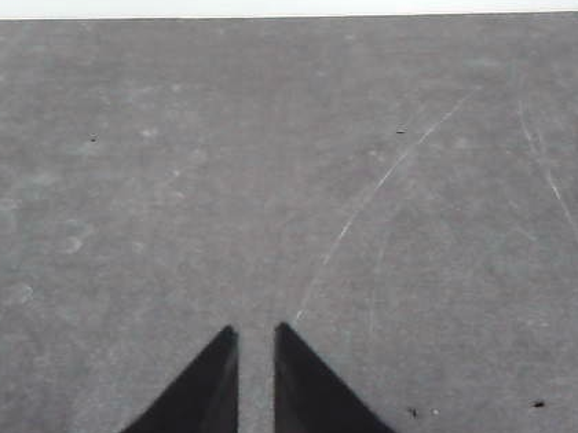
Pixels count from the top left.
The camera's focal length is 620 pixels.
From where the picture was taken, the surface at x=362, y=257 is about 13.5 in away.
The vector from the surface at x=10, y=106 to the surface at x=90, y=396 has a length of 12.3 in.
The surface at x=319, y=36 sits 25.5 in from the camera.
Taking depth into account, the surface at x=354, y=248 and the surface at x=319, y=36 are 14.2 in apart.
The surface at x=86, y=95 lies at roughly 19.9 in from the camera.
